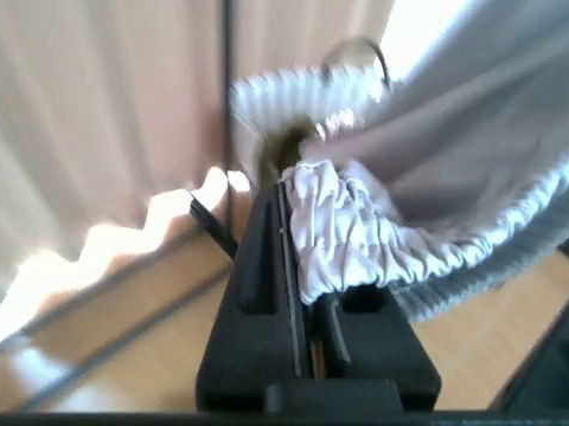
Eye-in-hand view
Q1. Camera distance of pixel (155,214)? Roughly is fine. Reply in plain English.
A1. Depth: 108 cm.

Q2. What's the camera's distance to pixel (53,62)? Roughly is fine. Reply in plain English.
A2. It's about 64 cm away.

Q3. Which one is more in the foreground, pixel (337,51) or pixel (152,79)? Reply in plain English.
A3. Pixel (152,79), it seems.

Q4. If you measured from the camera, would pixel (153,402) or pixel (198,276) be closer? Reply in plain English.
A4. I'd say pixel (153,402).

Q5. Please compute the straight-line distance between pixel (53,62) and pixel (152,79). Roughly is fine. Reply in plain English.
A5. approx 21 cm

